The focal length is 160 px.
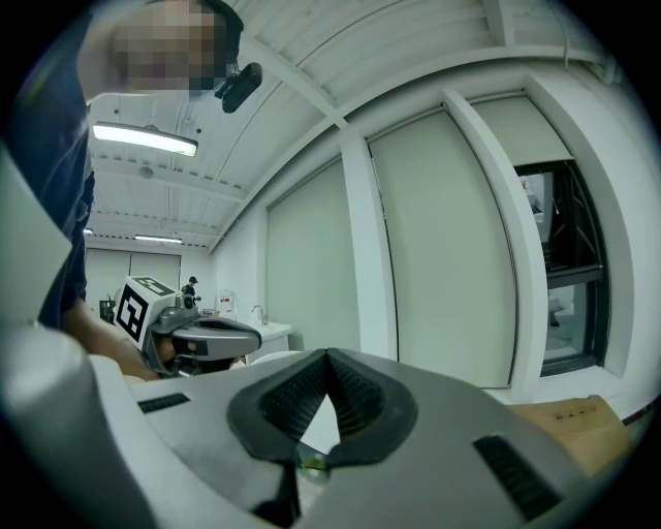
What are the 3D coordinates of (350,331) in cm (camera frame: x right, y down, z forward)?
(16.4, 53.2, 123.0)

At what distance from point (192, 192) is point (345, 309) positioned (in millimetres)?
2944

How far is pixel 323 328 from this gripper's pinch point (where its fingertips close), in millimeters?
1404

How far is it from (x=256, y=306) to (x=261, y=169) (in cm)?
184.1

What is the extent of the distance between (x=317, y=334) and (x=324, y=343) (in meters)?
0.12

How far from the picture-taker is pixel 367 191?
106.4cm

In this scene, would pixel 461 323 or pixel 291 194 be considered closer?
pixel 461 323

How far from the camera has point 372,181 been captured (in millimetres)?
1105

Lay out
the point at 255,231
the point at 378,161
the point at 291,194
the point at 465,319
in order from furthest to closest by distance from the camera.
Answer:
1. the point at 255,231
2. the point at 291,194
3. the point at 378,161
4. the point at 465,319

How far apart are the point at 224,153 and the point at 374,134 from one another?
173.0 cm

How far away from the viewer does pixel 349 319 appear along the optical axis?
124.7cm

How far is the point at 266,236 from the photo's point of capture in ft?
7.35

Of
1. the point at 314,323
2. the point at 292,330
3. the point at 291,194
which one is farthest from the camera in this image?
the point at 291,194

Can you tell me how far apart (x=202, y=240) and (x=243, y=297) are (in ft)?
9.33

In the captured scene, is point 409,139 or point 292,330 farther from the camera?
point 292,330

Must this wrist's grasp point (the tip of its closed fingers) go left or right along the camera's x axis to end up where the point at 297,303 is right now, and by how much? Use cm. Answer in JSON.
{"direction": "left", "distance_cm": 35.2}

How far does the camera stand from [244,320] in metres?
2.30

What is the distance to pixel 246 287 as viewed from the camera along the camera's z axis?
2283 millimetres

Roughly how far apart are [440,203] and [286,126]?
1.64m

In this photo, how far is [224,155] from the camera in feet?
4.84

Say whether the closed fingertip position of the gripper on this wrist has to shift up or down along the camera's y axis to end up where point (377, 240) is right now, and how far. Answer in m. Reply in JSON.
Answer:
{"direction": "up", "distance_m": 0.227}

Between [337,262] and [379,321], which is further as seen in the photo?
[337,262]

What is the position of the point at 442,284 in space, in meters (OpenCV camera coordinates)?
(0.706, 0.114, 0.863)

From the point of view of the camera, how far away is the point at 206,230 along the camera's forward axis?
3120 mm

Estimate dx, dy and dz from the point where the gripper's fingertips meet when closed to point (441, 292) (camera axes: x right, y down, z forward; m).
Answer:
(0.708, 0.114, 0.758)

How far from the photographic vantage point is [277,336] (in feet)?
4.59

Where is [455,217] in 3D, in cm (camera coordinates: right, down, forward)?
(80.1, -31.5, 82.0)
